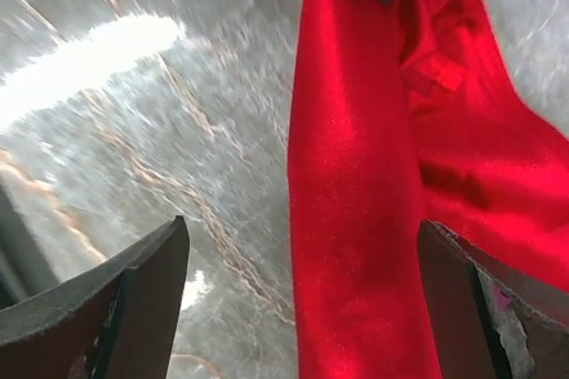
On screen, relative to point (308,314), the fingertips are higher.
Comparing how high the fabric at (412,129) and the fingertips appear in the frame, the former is higher.
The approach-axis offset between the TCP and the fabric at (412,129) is 0.05 meters.
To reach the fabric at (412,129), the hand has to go right.
